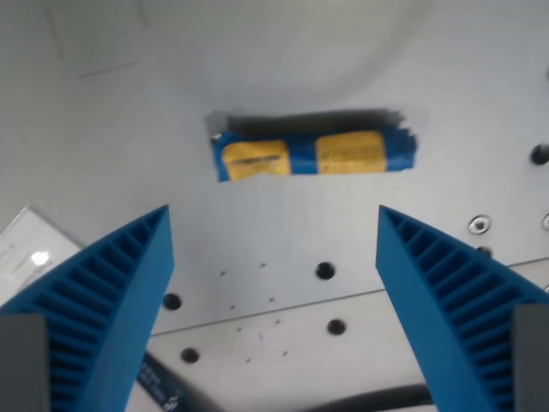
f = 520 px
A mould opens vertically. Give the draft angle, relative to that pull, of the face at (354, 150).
61 deg
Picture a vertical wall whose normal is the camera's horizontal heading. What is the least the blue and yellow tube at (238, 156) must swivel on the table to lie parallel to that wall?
5 deg
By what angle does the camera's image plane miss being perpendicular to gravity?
23 deg
